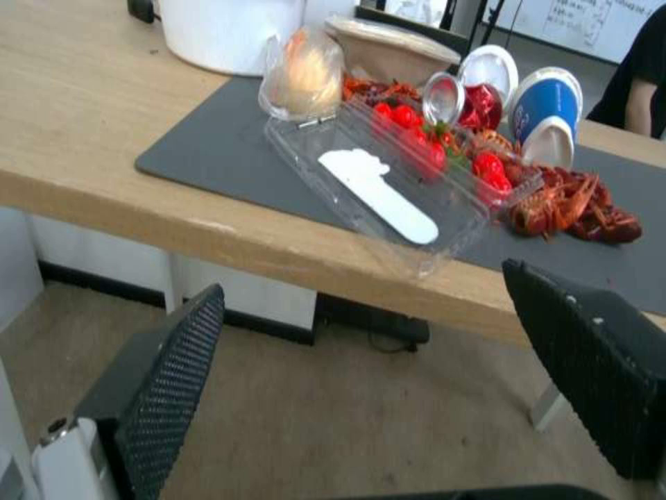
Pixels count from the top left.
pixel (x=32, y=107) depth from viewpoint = 27.3 centimetres
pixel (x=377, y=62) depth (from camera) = 46.0 centimetres
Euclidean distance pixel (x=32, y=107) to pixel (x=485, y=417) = 123.2 centimetres
